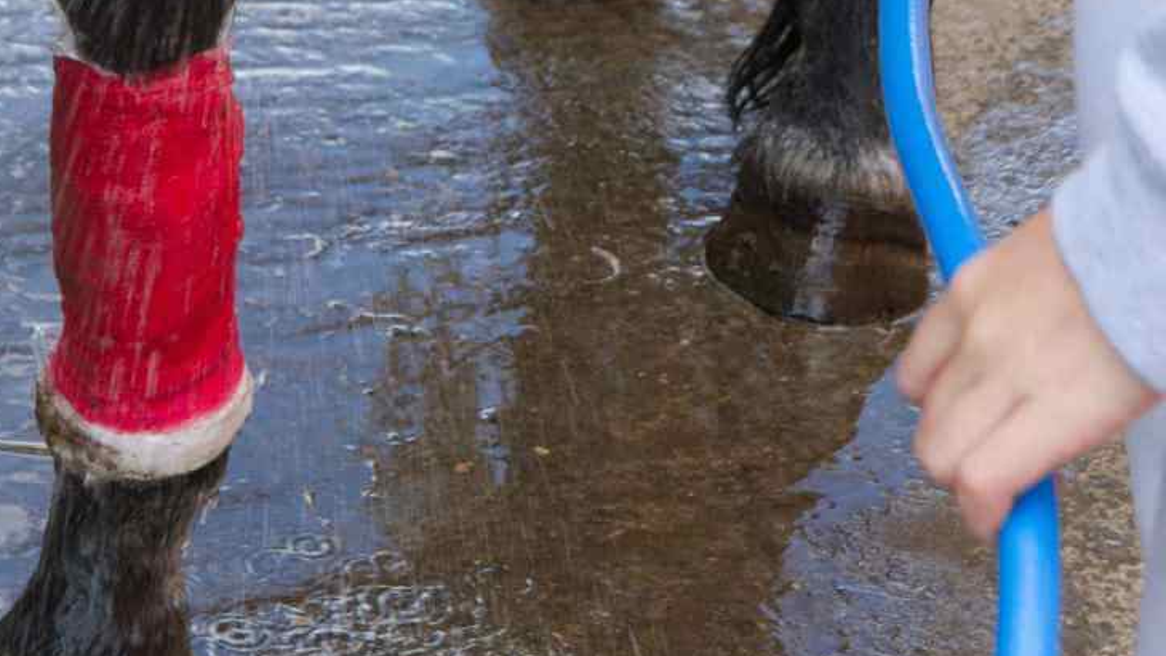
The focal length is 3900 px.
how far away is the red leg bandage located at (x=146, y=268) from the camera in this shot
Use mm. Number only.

1772

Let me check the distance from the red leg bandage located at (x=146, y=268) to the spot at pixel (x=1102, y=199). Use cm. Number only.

59.3

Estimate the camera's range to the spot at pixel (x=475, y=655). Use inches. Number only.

78.6

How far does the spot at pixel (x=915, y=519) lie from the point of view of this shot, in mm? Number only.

2149

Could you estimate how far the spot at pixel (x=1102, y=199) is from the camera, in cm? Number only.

128.8

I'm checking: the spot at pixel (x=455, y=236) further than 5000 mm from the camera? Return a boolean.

false

